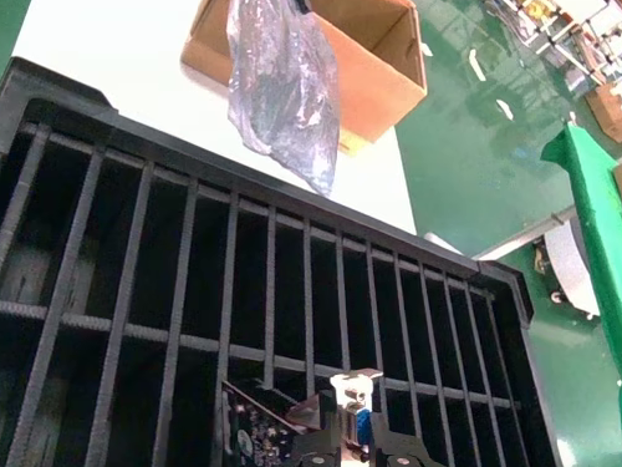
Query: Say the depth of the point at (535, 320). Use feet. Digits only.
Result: 7.4
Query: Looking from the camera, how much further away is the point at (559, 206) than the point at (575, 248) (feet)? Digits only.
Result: 3.0
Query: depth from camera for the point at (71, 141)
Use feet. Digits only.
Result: 1.3
